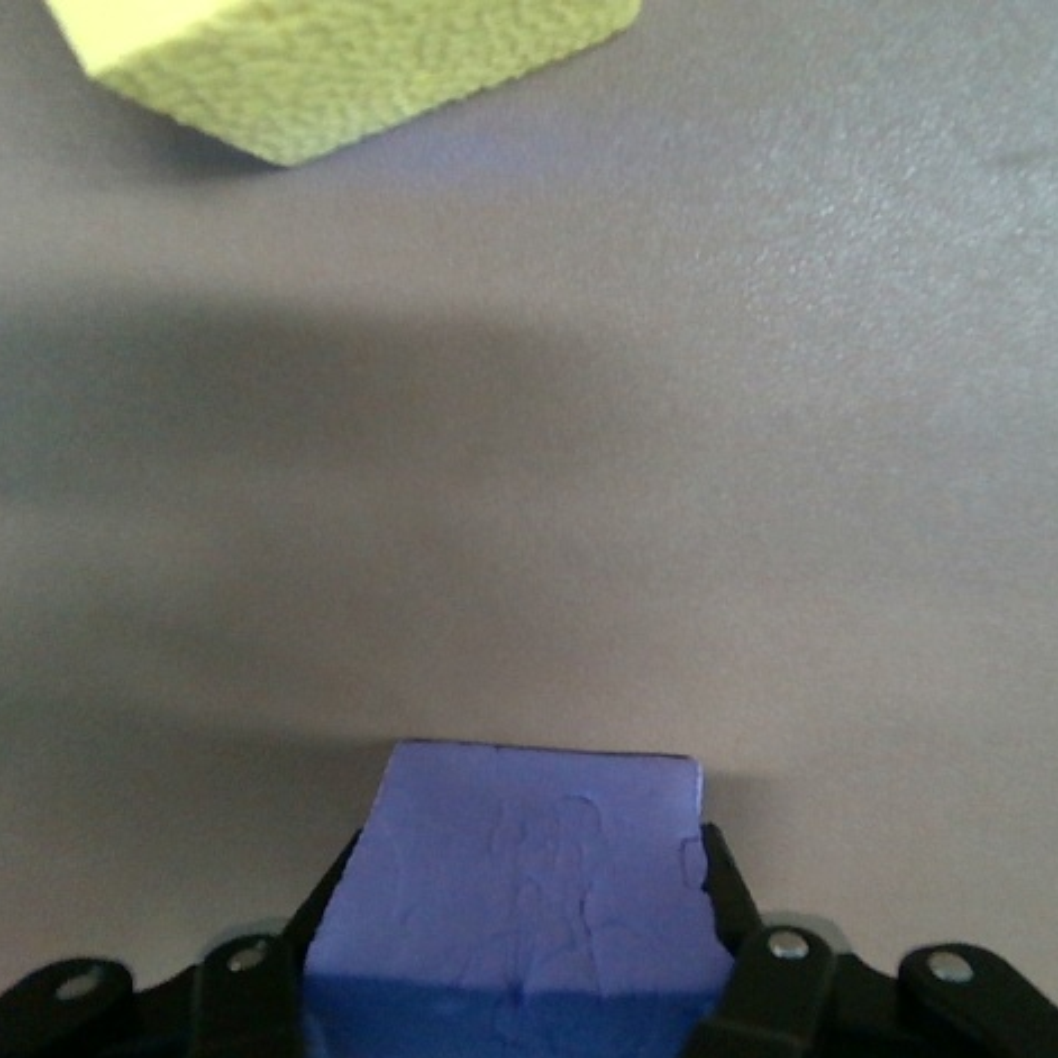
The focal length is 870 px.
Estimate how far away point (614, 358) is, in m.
0.144
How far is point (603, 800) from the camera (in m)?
0.143
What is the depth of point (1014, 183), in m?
0.136
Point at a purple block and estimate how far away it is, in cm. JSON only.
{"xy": [517, 926], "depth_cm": 11.6}
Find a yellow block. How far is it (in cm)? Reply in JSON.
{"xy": [288, 79], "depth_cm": 9.9}
